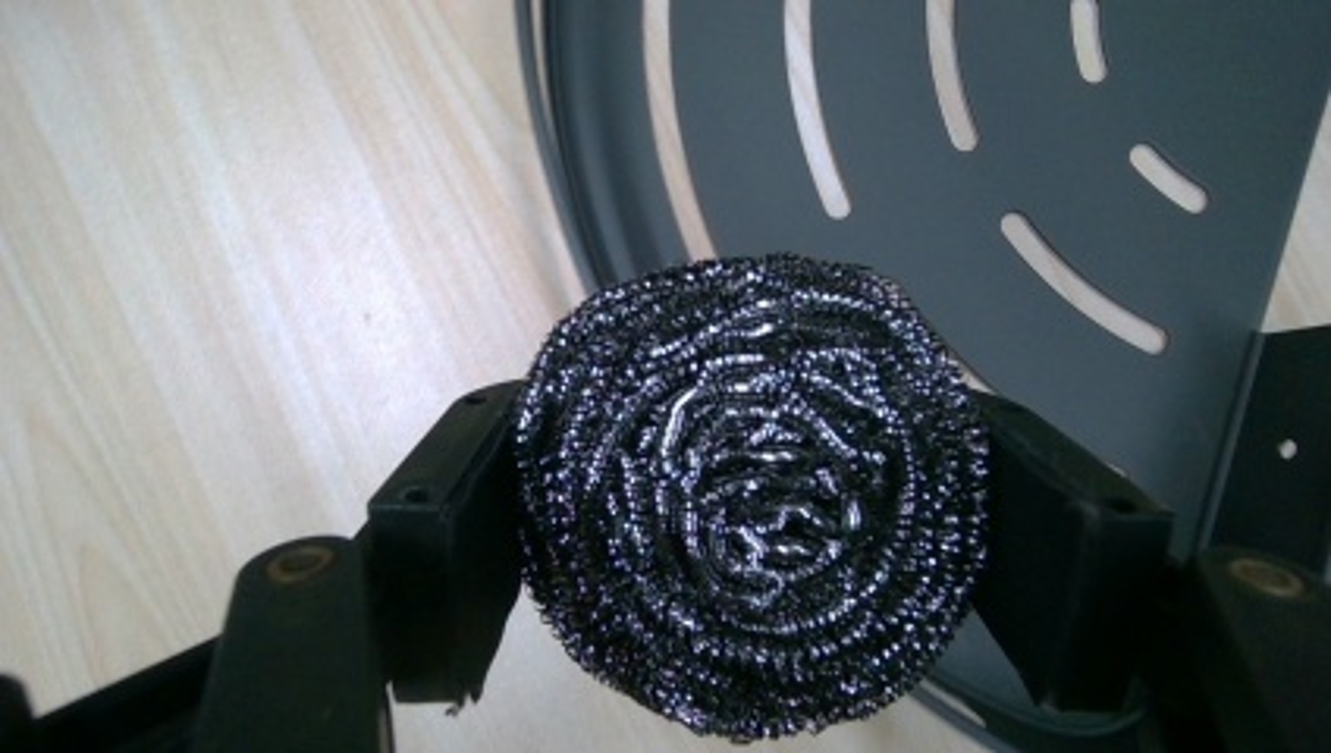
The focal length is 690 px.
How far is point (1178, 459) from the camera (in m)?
0.186
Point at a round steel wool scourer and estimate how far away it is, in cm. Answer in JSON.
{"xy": [751, 447], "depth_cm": 7.3}
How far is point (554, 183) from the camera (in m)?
0.194
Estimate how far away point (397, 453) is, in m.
0.194
